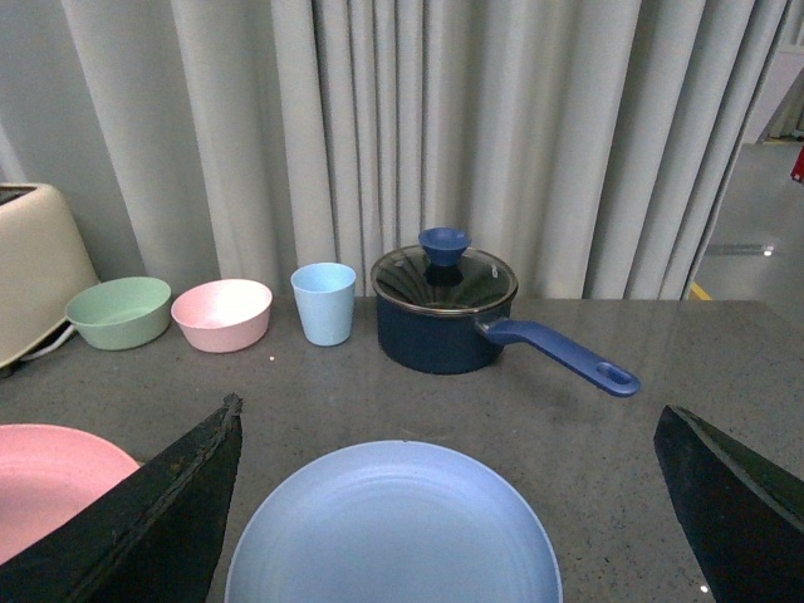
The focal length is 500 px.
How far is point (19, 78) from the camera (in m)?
0.584
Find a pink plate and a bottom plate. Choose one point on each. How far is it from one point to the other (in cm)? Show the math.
Pink plate: pixel (57, 470), depth ~ 41.0 cm
Bottom plate: pixel (400, 521), depth ~ 39.5 cm
Offset across the image ~ 28.6 cm
Depth offset = 41.0 - 39.5 = 1.5 cm
Total distance = sqrt(offset across the image**2 + depth offset**2) = sqrt(28.6**2 + 1.5**2) = 28.6 cm
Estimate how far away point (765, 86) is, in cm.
57.4
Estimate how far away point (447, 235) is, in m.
0.592
